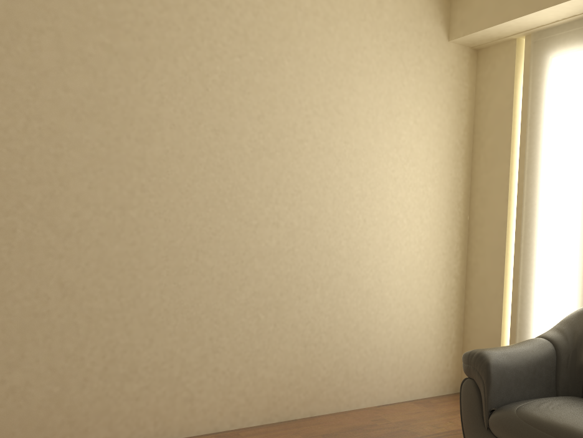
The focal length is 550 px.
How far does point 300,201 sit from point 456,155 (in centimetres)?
138

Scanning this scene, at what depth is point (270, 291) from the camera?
11.1 ft

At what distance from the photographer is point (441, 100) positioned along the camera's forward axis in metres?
4.03

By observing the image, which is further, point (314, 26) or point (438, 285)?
point (438, 285)

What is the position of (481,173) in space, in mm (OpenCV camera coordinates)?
(1411, -335, 4107)

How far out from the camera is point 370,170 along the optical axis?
12.2 ft

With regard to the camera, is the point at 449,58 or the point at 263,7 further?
the point at 449,58

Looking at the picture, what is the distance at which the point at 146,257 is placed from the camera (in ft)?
9.80

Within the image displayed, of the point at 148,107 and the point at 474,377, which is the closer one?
the point at 474,377

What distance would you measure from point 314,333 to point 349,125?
137cm

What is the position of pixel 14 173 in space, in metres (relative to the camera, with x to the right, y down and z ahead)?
(-1.34, -0.22, 2.66)

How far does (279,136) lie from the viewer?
3374 mm

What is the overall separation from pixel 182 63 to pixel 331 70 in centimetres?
99

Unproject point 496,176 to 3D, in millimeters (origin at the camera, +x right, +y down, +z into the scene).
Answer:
(1476, -307, 3995)

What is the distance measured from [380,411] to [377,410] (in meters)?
0.03

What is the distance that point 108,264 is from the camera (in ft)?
9.48

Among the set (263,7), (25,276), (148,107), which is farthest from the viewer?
(263,7)

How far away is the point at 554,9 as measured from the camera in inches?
132

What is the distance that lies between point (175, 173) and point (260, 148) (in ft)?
1.80

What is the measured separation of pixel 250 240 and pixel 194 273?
0.39 meters

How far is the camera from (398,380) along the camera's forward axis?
3897 millimetres

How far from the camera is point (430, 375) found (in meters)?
4.05

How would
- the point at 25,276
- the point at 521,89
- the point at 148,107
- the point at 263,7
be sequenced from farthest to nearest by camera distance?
the point at 521,89, the point at 263,7, the point at 148,107, the point at 25,276
